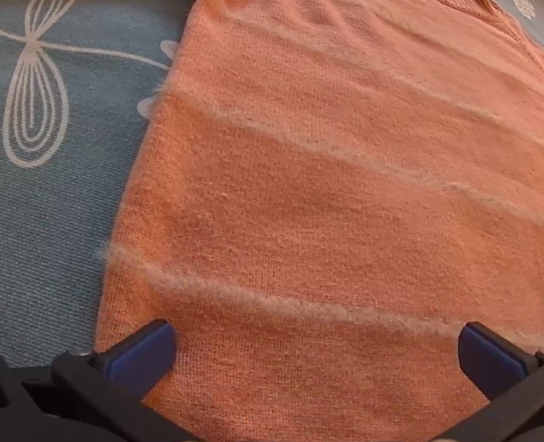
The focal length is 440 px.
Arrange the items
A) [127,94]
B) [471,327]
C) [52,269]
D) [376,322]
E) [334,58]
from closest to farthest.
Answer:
1. [471,327]
2. [52,269]
3. [376,322]
4. [127,94]
5. [334,58]

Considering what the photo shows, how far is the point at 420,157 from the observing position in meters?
0.246

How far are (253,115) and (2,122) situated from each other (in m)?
0.124

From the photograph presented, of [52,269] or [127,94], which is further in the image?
[127,94]

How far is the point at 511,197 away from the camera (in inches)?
10.08

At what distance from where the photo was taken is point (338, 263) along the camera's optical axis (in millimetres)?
189

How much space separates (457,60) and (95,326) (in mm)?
339

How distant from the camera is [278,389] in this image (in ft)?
0.507

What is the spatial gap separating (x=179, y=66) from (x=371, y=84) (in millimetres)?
125

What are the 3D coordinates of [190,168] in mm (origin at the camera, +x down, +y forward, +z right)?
(-23, 187, -35)

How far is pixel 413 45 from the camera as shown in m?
0.317

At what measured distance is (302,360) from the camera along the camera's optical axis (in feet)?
0.533

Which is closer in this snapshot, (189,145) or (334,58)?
(189,145)

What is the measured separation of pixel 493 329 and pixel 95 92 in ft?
0.760

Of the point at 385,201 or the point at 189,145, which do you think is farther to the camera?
the point at 385,201

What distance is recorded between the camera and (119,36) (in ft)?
0.714

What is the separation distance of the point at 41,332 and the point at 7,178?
0.222ft

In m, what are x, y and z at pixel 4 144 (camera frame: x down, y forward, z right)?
(-0.033, 0.165, -0.120)

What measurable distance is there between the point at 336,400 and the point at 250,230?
7.8 centimetres

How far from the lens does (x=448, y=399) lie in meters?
0.172

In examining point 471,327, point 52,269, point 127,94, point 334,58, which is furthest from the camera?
point 334,58

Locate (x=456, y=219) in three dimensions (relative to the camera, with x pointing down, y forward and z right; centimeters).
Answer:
(-0.1, 22.7, 10.2)

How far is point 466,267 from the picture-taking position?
8.32 inches
